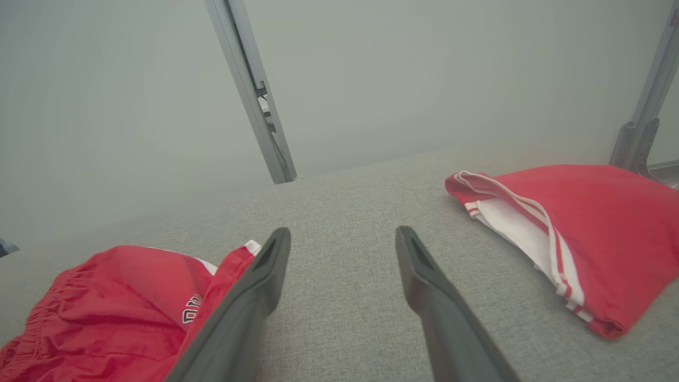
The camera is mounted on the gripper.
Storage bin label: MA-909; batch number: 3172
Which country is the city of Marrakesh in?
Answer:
Morocco
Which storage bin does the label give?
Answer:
MA-909
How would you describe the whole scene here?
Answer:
A gripper's two dark fingers point out over a grey, fabric-like surface, with a bunched red garment with an elastic-looking gathered edge on the left and a folded red cloth with white trim on the right. Behind them is a plain pale backdrop with grey metal posts standing in front of it.
What depth does the camera see the point at pixel 106,307 at? I need it in inches.
Answer:
Maybe 8.5 inches.
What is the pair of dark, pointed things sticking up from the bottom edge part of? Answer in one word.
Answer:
Gripper
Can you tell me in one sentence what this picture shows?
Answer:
Two pieces of red and white fabric lie on a grey surface, with the two dark fingers of a gripper reaching in from the bottom edge.
Nearer to camera: the surface at 141,95, or the surface at 77,287?
Answer:
The surface at 77,287 is closer to the camera.
